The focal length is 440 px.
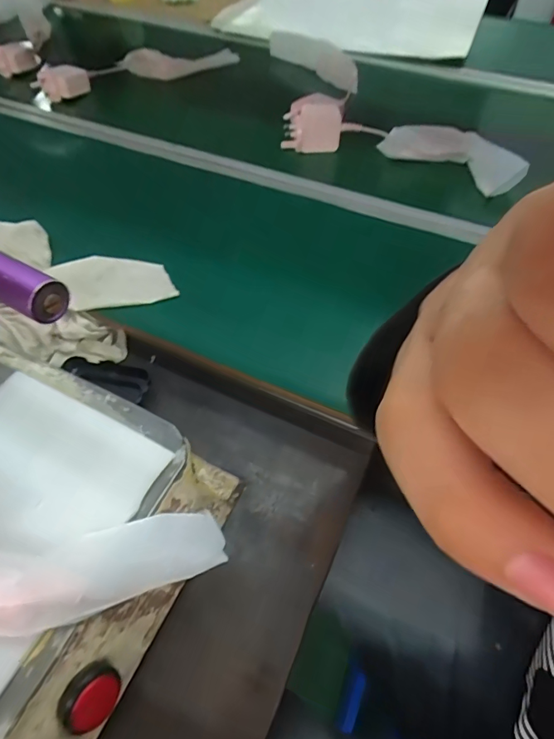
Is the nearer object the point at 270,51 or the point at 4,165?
the point at 4,165

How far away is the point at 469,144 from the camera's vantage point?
635 millimetres

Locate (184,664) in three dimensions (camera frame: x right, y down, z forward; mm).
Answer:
(-78, 248, 369)

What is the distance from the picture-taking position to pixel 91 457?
14.99 inches

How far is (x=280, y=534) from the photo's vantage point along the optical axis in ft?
1.42

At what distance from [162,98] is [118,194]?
30.1 centimetres

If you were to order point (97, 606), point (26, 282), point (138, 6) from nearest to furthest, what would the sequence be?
point (26, 282) → point (97, 606) → point (138, 6)

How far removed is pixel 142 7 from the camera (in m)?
1.09

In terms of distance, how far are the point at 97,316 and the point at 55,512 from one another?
259 mm

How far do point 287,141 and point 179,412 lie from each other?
1.521ft

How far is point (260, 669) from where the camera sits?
37.2 centimetres

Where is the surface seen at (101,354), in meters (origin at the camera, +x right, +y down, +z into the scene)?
(-0.218, -0.018, 0.543)

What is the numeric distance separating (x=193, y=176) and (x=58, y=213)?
0.709 ft

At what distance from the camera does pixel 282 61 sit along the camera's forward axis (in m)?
0.87

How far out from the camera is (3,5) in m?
1.05

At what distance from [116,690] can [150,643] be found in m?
0.04

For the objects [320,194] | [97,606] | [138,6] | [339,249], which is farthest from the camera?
[138,6]

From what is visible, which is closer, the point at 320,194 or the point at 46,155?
the point at 320,194

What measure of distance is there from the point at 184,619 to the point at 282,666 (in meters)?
0.09

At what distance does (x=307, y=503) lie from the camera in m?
0.45

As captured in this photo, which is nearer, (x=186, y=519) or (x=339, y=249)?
(x=186, y=519)

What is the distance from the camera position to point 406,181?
0.68 meters

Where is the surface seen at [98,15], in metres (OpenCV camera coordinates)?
(-0.468, -0.929, 1.153)
